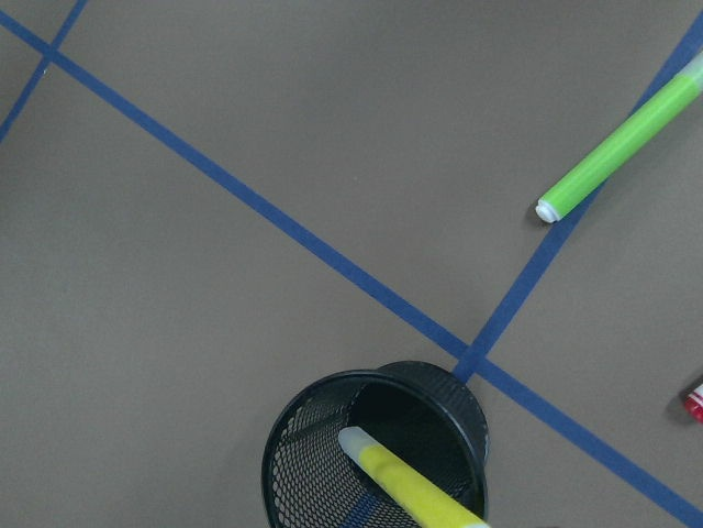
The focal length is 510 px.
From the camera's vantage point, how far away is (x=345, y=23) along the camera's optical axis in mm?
331

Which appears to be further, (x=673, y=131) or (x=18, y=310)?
(x=18, y=310)

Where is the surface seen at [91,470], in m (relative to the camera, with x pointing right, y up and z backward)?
(-0.180, -0.142, -0.353)

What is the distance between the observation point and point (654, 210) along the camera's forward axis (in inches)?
10.43

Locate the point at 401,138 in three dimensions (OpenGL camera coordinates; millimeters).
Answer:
(30, 78, -311)

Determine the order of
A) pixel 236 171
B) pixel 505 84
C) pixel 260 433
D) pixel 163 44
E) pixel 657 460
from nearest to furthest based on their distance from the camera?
pixel 657 460
pixel 505 84
pixel 260 433
pixel 236 171
pixel 163 44

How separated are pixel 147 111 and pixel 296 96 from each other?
11.8 cm

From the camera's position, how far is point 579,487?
0.26 m

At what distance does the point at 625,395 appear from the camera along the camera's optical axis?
259 millimetres

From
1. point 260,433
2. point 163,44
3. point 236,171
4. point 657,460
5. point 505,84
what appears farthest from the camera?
point 163,44

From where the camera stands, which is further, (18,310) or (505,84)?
(18,310)

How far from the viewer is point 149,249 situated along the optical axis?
0.36 metres

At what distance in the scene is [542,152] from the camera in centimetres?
28.5

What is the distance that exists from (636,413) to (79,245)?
37.7 centimetres

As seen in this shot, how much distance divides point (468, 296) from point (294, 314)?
107mm

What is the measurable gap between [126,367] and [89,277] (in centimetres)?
7.4

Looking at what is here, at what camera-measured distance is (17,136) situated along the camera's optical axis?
411mm

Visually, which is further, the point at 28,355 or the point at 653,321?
the point at 28,355

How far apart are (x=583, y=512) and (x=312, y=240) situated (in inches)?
8.29

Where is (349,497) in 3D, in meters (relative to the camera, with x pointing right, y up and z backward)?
(-0.001, -0.122, -0.269)

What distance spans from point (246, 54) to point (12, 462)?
34.2 centimetres

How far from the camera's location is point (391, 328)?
0.30 m

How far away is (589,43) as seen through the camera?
0.931ft
